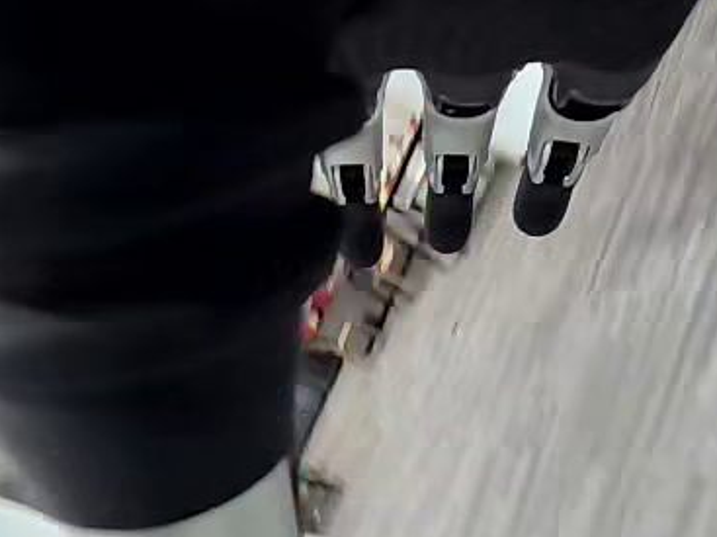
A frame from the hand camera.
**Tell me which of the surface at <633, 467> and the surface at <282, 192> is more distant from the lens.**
The surface at <633, 467>, it's more distant.

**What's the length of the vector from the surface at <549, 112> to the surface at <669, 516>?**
Around 131.6 centimetres.

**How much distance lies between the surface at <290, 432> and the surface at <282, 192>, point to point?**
Best guess: 2.7 centimetres.

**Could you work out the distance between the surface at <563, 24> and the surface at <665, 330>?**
My estimate is 160.2 centimetres.

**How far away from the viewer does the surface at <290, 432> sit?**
Approximately 6.5 centimetres.

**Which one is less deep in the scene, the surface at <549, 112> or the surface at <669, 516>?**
The surface at <549, 112> is closer to the camera.

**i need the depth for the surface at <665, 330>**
Depth: 145.9 centimetres.

